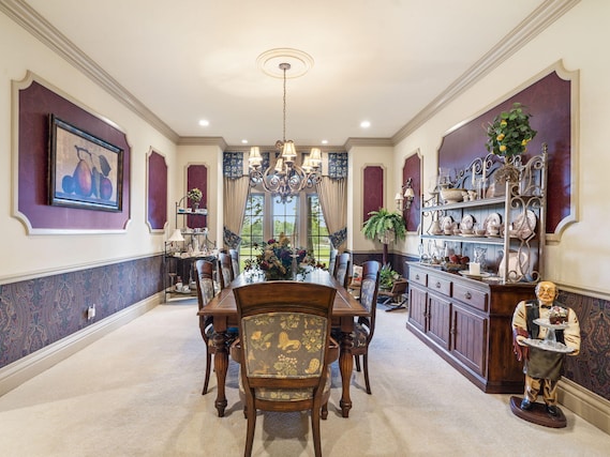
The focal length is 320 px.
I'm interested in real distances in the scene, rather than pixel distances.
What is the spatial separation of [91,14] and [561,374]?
453 centimetres

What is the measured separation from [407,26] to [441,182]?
82.3 inches

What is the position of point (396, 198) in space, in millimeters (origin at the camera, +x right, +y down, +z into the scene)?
(1550, -515, 5626)

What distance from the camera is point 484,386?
8.62ft

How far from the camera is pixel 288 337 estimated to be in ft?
5.39

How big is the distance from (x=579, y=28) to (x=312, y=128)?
3.76 m

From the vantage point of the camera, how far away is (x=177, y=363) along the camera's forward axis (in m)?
2.99

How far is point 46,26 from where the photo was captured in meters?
2.66

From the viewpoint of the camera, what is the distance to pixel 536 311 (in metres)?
2.34

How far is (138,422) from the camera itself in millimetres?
2076

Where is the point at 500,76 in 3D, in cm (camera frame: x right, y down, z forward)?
(189, -148, 324)

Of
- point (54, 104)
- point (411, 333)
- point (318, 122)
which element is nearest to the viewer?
point (54, 104)

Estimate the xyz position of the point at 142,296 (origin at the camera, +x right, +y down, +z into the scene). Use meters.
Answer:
(-2.44, 1.02, 4.72)

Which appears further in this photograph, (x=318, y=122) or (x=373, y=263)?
(x=318, y=122)

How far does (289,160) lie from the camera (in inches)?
136

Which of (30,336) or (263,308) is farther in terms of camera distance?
(30,336)

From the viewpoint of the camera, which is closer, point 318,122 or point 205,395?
point 205,395

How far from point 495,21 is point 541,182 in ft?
4.54

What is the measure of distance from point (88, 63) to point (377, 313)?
483cm

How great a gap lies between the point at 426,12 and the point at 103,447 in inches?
148

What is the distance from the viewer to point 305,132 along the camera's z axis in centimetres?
584

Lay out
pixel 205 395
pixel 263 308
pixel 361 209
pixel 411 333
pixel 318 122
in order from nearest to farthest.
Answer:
pixel 263 308, pixel 205 395, pixel 411 333, pixel 318 122, pixel 361 209

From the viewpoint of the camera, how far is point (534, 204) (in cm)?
272
